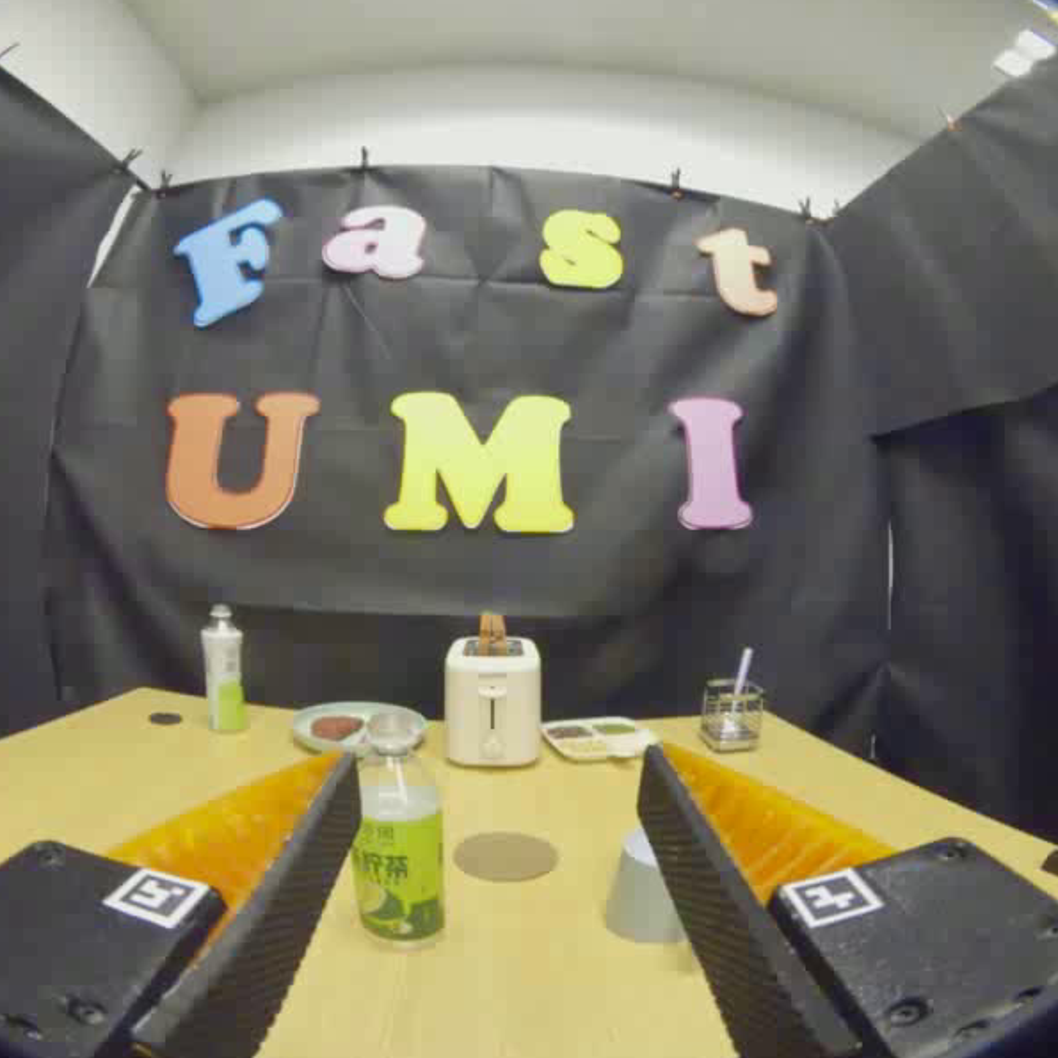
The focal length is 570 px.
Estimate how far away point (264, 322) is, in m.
1.063
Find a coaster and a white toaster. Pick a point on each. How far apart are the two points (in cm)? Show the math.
Coaster: at (504, 856), depth ≈ 43.3 cm
White toaster: at (488, 669), depth ≈ 69.2 cm
Difference in the image plane ≈ 13.7 cm
Depth difference = 69.2 − 43.3 = 25.9 cm
Straight-line distance = √(difference in the image plane² + depth difference²) = √(13.7² + 25.9²) = 29.3 cm
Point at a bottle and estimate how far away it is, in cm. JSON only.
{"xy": [400, 815], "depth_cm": 27.8}
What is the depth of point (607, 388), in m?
1.097
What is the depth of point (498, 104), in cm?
121.8
